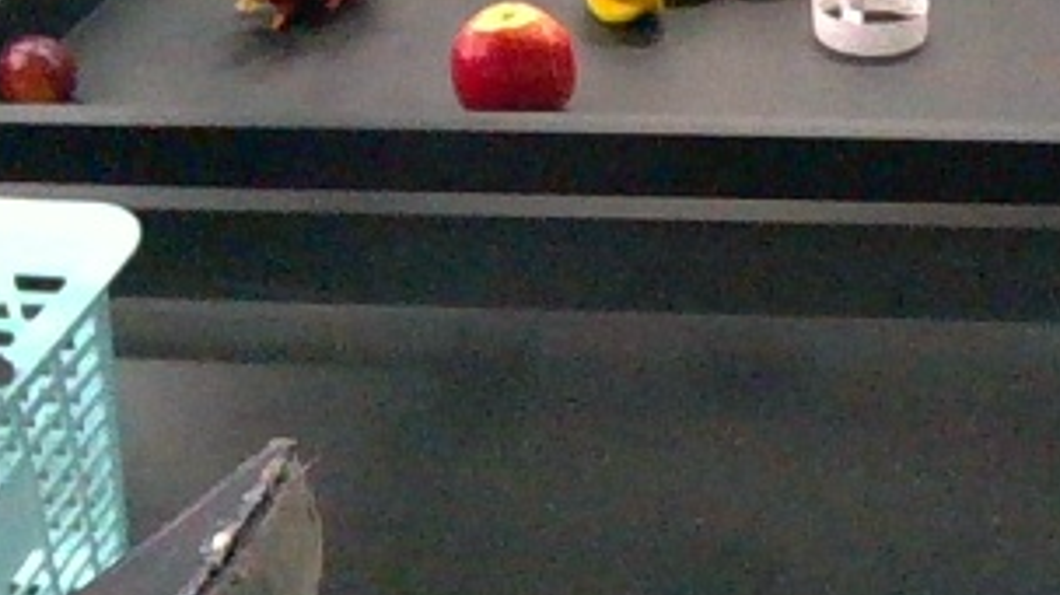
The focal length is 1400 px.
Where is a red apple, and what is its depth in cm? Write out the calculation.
Pixel: (516, 50)
Opposite edges: (453, 56), (575, 56)
Apparent size = 575 − 453 = 122 px
Real size ≈ 9.0 cm
Depth = focal length × real size ÷ apparent size = 1400 × 9.0 ÷ 122 = 103.3 cm
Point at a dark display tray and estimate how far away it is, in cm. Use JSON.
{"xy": [834, 593], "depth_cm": 65.6}
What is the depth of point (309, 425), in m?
0.763
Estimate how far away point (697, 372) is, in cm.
79.4
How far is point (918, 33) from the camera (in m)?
1.139
